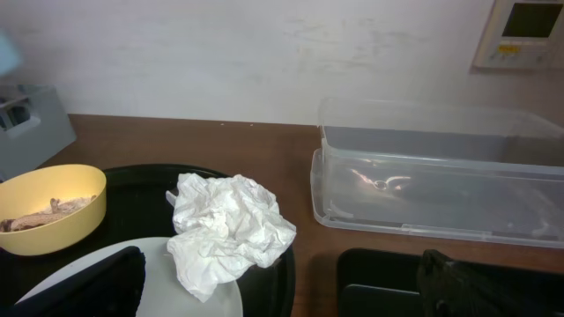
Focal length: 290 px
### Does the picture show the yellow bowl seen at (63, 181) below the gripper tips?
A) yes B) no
B) no

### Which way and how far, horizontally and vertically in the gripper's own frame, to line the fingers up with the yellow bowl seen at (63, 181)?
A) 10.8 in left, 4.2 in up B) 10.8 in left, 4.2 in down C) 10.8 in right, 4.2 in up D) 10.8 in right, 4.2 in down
B) 10.8 in left, 4.2 in down

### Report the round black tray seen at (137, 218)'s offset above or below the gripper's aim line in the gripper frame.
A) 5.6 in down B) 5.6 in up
A) 5.6 in down

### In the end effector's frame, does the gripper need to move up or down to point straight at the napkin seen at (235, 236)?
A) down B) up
A) down

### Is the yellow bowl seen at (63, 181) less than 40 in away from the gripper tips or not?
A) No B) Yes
B) Yes

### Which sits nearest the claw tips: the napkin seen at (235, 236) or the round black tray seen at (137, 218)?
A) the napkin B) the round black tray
A) the napkin

